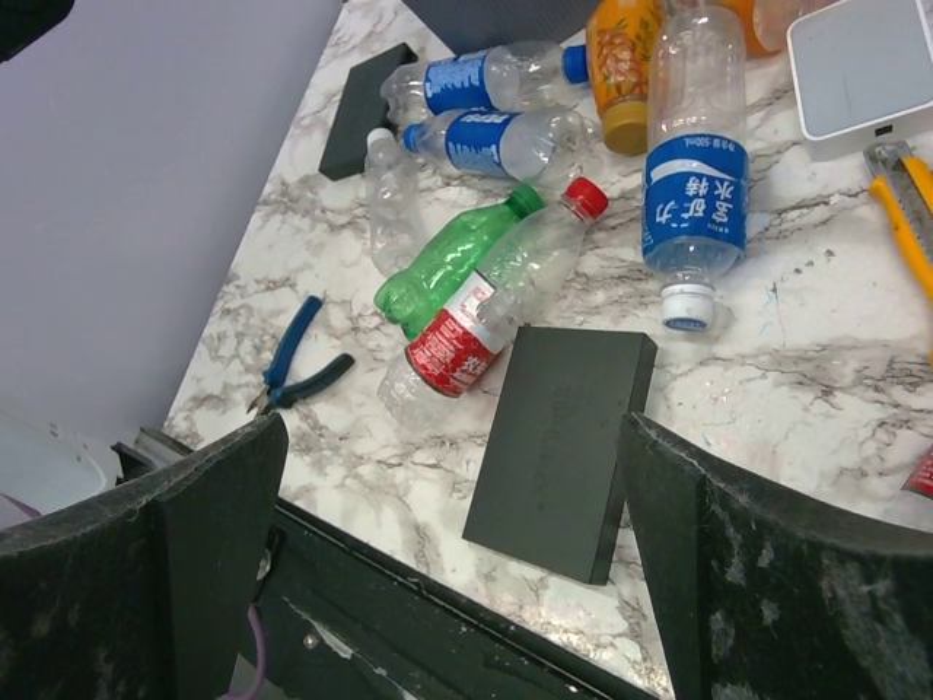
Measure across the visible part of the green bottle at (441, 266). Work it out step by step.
True size ≈ 15.4 cm
Edge pixels: (389, 321), (520, 186)
Size in pixels = √((520 − 389)² + (321 − 186)²) = 188 px
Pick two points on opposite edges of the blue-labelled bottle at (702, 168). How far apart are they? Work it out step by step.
True size ≈ 6.1 cm
Edge pixels: (646, 166), (748, 171)
Size in pixels = √((748 − 646)² + (171 − 166)²) = 102 px
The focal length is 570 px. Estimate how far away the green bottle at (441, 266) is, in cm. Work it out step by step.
Distance = focal length × true size / size in pixels = 570 × 15.4 / 188 = 46.7 cm
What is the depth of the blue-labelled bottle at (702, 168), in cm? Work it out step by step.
Distance = focal length × true size / size in pixels = 570 × 6.1 / 102 = 34.1 cm
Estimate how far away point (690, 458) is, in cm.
10.8
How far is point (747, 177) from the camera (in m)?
0.355
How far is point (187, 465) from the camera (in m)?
0.110
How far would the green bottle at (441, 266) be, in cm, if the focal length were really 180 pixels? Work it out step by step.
Distance = focal length × true size / size in pixels = 180 × 15.4 / 188 = 14.7 cm
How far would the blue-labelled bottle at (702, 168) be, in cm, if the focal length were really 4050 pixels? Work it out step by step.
Distance = focal length × true size / size in pixels = 4050 × 6.1 / 102 = 242.2 cm
